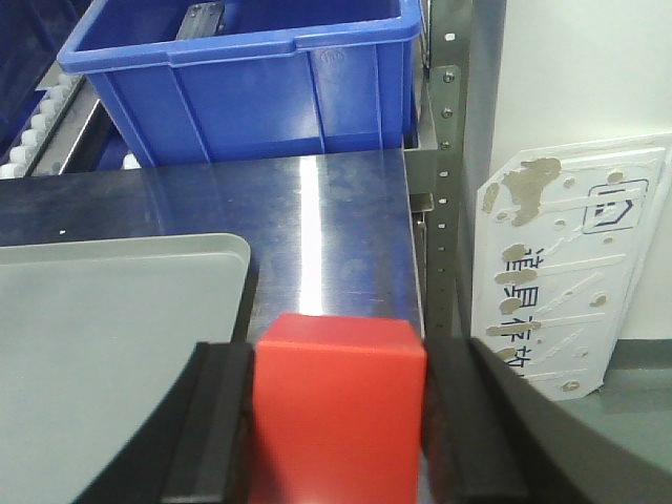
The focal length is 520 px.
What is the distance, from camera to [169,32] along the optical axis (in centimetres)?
72.4

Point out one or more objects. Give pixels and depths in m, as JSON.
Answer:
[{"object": "worn white sign panel", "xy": [567, 284], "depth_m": 0.982}, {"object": "red block", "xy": [338, 420], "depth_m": 0.101}, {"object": "tray", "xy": [105, 336], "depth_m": 0.411}]

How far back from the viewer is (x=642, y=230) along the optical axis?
911mm

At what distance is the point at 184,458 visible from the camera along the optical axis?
3.18 inches

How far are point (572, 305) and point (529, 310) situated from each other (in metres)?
0.083

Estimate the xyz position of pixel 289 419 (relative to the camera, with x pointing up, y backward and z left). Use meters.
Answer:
(-0.036, -0.101, 0.009)

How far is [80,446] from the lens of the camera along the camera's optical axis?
345 millimetres

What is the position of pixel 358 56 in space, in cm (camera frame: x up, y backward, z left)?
(16.9, -49.2, -2.1)

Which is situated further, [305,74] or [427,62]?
[427,62]

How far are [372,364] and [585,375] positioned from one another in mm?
1225

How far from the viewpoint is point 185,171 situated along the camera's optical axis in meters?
0.590

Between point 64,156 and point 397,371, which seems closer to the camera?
point 397,371

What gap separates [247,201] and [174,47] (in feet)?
0.518

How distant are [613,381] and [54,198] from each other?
1.220 meters

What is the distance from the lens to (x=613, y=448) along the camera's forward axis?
74mm

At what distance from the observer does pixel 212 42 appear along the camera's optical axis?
0.484 m

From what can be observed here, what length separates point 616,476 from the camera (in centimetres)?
6.8
